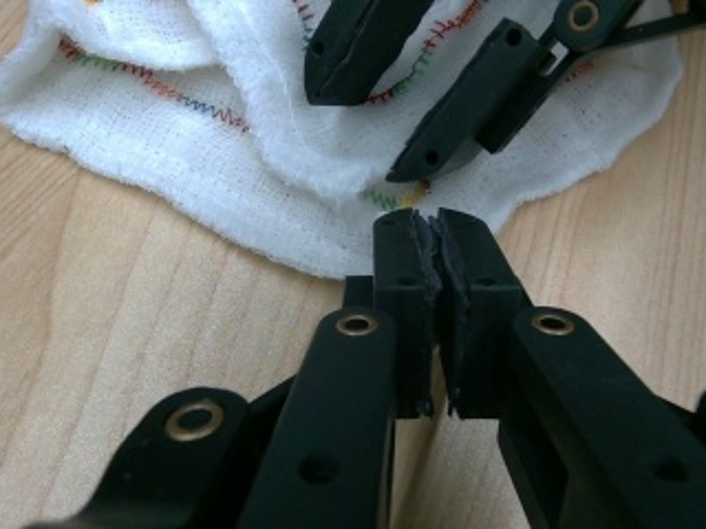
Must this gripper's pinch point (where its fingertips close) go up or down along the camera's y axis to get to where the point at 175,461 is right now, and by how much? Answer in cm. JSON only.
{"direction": "down", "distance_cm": 1.7}

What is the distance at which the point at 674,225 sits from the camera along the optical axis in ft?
0.383

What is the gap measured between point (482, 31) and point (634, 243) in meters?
0.066

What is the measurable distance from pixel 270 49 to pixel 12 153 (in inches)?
2.89

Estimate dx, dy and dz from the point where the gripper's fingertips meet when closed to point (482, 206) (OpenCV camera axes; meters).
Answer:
(0.013, -0.017, 0.009)

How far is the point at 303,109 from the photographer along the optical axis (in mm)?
121

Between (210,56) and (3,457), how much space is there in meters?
0.100

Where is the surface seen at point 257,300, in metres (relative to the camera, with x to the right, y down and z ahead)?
(-0.022, 0.008, 0.111)

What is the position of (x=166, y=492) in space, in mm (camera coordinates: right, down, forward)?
(-16, 20, 44)

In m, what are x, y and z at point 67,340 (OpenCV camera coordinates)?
(-0.062, 0.017, 0.109)

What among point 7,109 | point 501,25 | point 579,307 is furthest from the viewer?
point 7,109

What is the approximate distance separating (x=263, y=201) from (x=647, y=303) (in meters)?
0.097

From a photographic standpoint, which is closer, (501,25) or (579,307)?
(501,25)

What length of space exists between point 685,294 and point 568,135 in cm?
5.0

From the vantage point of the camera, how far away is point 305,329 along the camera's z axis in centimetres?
10.8

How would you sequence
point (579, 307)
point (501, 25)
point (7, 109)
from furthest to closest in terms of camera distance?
point (7, 109)
point (579, 307)
point (501, 25)

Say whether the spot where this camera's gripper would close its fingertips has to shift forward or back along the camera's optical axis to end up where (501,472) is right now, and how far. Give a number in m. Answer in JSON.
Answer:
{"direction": "back", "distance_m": 0.017}

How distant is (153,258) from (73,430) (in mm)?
40

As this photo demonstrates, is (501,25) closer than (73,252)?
Yes

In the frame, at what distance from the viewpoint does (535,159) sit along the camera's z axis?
0.123 m

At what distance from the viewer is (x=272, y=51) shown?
0.392 ft

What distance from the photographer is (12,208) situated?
12.4cm

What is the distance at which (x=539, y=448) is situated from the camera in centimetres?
5.9

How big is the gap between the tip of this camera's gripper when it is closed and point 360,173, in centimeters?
3.1

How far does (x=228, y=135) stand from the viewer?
0.130 m

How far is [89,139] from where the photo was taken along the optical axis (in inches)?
5.15
